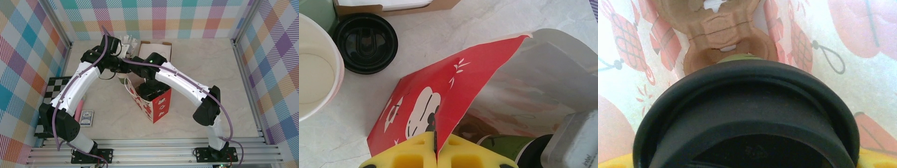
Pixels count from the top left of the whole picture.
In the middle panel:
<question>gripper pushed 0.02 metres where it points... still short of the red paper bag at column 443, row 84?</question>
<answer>yes</answer>
